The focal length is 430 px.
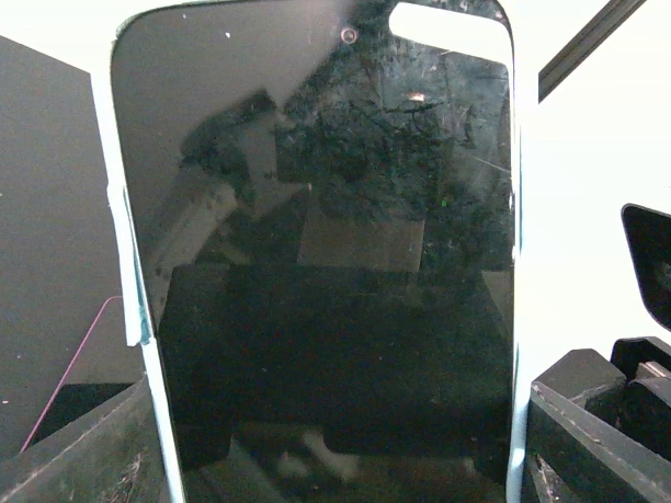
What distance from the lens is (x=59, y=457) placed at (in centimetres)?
6.0

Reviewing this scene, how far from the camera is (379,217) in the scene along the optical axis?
75 mm

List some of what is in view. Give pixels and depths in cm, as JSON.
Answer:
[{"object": "case", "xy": [315, 264], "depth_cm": 7.8}]

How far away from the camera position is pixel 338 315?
7.9 centimetres

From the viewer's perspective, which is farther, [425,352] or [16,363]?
[16,363]

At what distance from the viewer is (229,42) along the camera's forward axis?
7.3cm

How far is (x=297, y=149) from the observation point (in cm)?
7.5

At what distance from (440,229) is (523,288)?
19 millimetres

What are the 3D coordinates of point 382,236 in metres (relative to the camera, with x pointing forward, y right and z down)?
(0.076, 0.008, -0.003)

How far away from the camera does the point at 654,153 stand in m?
0.586

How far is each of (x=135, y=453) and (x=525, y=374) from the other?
0.073m

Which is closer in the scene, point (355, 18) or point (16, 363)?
point (355, 18)

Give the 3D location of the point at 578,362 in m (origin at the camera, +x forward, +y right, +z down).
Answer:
(0.144, 0.083, 0.038)

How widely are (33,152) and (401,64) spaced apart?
0.455m

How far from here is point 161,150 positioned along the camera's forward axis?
7.7cm

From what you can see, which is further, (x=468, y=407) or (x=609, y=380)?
(x=609, y=380)

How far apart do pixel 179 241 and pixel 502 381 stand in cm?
6.5

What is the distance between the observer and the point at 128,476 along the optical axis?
7.7 cm
